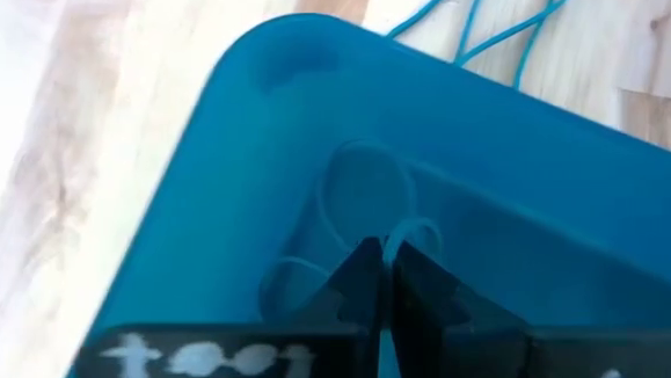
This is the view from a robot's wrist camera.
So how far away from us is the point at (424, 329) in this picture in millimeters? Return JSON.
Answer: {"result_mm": 67}
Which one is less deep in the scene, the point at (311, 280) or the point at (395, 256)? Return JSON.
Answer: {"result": "point at (395, 256)"}
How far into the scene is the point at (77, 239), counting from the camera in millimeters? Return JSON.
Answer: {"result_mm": 154}
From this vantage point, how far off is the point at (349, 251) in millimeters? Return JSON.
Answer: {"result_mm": 128}
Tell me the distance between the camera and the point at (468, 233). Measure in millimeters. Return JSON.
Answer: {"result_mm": 121}
